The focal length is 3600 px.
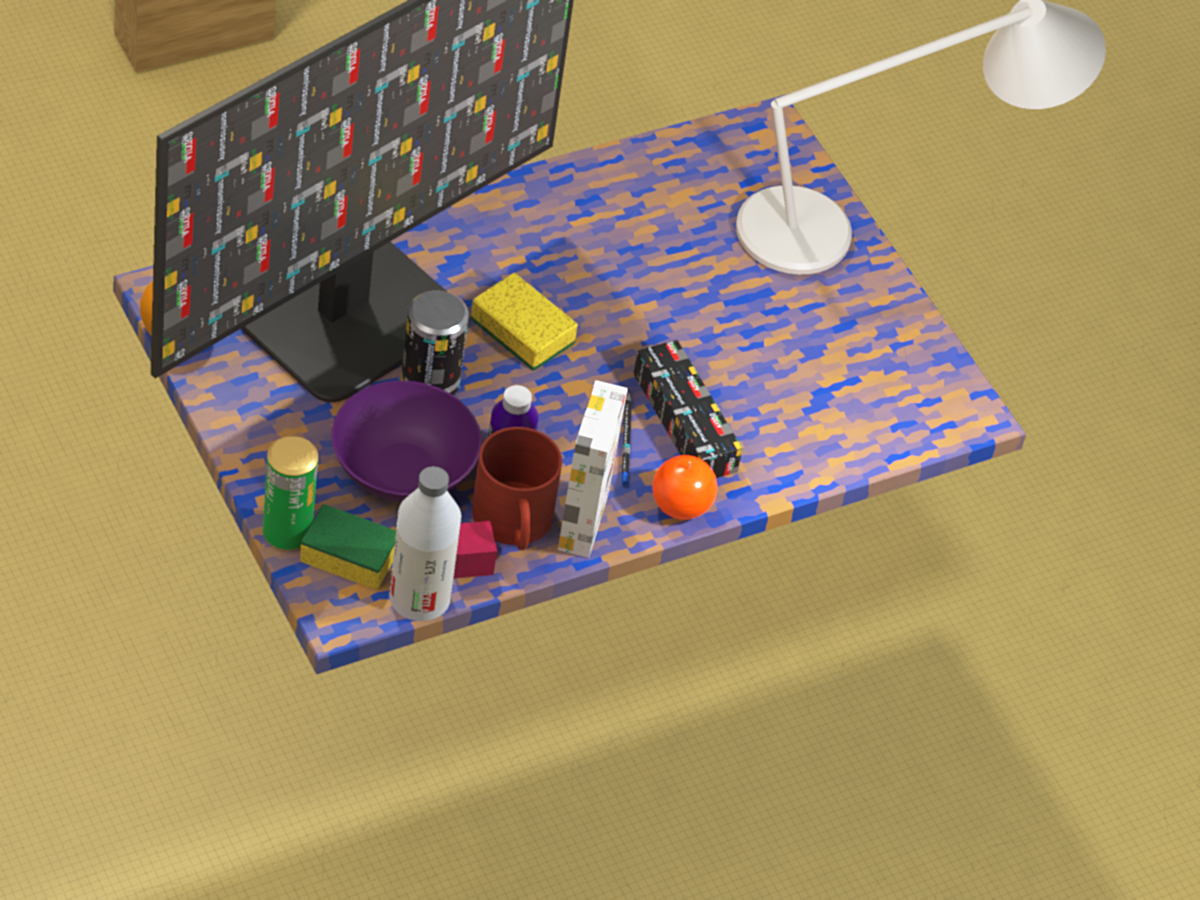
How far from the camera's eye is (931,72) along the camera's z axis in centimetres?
560.2

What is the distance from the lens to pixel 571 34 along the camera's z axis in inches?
219.14

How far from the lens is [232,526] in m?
4.862

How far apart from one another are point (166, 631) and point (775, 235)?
3.476 feet

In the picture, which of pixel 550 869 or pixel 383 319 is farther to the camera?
pixel 550 869

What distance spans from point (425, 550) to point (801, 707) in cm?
117.4

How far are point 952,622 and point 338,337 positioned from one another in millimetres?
1210

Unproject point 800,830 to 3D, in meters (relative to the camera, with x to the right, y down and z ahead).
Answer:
(0.259, 0.491, 4.643)

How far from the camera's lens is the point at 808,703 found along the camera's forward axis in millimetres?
4778

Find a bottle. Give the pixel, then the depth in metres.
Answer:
(425,549), 3.712 metres

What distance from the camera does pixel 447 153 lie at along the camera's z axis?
3.976 meters

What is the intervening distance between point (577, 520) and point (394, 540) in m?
0.196

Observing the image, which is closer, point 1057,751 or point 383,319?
point 383,319

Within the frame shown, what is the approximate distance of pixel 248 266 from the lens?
12.567 ft

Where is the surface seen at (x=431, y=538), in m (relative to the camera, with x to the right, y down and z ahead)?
(-0.173, 0.091, 3.699)

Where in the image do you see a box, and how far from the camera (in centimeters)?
(592,468), 377.5 centimeters

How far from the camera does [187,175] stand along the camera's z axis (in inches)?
143.28

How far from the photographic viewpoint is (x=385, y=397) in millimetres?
3951

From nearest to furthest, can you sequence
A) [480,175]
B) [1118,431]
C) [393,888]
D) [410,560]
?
[410,560] → [480,175] → [393,888] → [1118,431]
